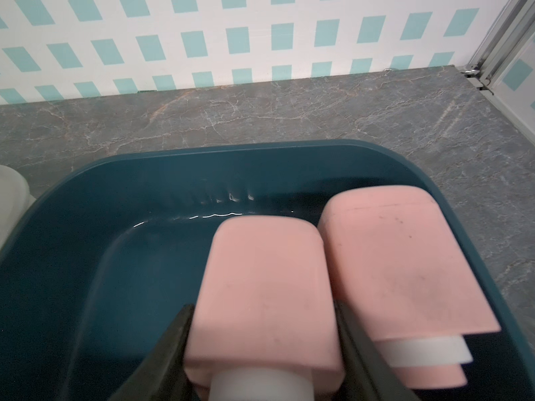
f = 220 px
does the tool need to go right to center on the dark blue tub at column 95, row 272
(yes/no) no
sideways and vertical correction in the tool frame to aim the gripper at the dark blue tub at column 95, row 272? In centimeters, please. left 12.6cm; down 3.7cm
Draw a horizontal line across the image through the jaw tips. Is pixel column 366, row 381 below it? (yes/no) yes
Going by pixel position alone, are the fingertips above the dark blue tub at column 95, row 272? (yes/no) no
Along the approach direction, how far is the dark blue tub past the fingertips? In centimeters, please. 6.4cm
